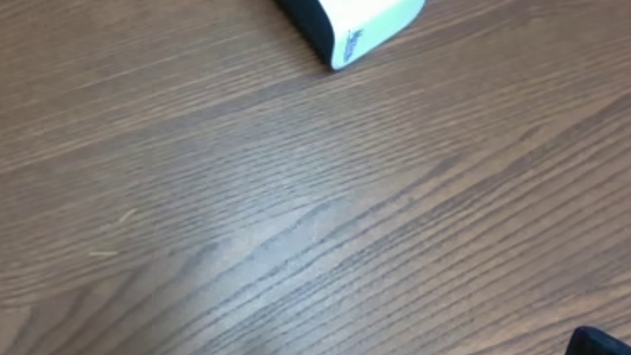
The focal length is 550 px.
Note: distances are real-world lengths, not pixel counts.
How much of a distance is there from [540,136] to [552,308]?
12.6cm

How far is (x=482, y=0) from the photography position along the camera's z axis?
1.479ft

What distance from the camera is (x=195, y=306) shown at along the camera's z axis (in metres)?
0.349

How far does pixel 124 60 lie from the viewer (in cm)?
38.2

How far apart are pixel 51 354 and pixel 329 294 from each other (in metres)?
0.178

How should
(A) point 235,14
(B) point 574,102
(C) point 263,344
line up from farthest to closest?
1. (B) point 574,102
2. (A) point 235,14
3. (C) point 263,344

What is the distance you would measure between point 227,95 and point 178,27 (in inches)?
2.54

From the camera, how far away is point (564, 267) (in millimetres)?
404

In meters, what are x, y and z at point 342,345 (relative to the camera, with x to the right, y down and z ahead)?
(0.016, 0.108, 0.360)

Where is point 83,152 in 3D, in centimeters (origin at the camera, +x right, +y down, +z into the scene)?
(-15.8, -1.7, 36.0)

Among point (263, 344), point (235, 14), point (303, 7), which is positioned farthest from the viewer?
point (235, 14)

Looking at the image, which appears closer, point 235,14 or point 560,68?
point 235,14

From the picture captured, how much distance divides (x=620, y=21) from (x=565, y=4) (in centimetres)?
4.7

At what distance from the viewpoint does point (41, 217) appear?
34.4 centimetres

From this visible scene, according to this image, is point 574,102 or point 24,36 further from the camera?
point 574,102

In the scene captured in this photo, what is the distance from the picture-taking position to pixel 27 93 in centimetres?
36.3

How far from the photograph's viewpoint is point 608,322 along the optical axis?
0.399 m

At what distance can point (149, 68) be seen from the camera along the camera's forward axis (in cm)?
38.4

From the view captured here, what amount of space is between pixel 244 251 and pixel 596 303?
24.7 centimetres

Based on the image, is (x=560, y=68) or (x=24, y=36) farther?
(x=560, y=68)

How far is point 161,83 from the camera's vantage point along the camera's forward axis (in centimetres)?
38.2

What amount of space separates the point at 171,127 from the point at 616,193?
32.9 centimetres

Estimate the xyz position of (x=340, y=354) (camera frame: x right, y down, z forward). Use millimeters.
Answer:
(15, 113, 359)
